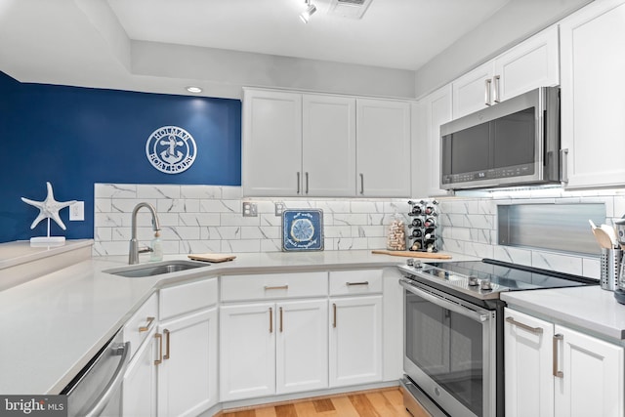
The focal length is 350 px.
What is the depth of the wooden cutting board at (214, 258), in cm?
240.2
